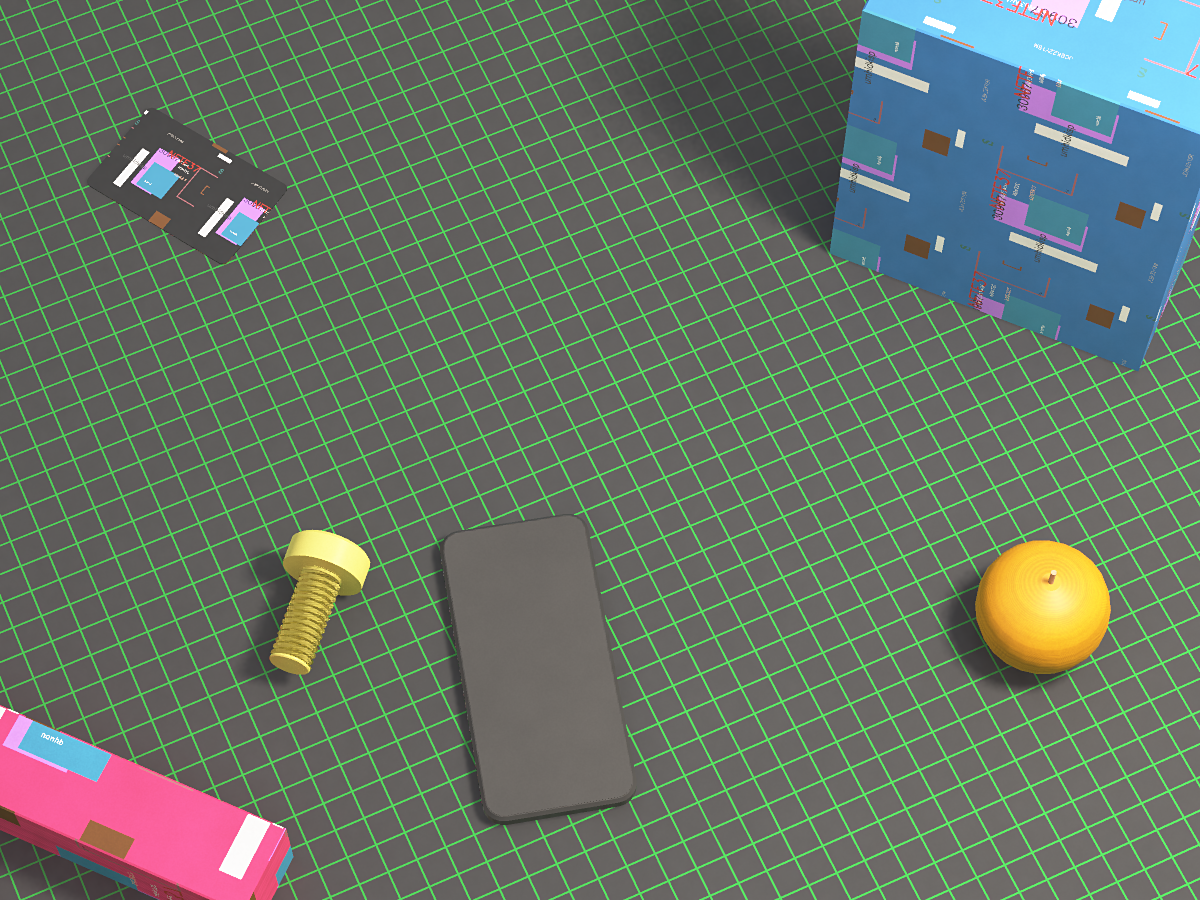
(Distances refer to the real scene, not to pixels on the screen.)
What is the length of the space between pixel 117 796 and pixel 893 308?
0.44m

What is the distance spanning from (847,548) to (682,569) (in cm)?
7.8

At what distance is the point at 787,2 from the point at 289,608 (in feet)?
1.38

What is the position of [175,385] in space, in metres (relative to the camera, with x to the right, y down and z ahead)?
(-0.203, -0.031, 1.481)

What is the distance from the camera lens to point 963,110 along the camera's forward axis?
136.0 centimetres

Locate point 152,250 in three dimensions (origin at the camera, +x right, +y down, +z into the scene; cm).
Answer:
(-21.9, -9.8, 151.4)

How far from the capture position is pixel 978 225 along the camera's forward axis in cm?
143.4

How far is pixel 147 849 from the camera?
133.6cm

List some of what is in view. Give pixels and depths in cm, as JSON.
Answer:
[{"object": "bolt", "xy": [315, 593], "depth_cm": 140.2}]

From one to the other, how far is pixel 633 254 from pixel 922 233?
0.15 m

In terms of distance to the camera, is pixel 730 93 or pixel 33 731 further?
pixel 730 93

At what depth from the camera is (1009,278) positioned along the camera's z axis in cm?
146.2

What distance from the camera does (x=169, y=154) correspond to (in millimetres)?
1538

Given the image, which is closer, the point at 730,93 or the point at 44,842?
the point at 44,842

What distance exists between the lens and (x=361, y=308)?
1500mm

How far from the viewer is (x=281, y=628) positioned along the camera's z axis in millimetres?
1403

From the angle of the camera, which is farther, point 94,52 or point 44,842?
point 94,52

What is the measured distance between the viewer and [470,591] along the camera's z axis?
4.672 ft
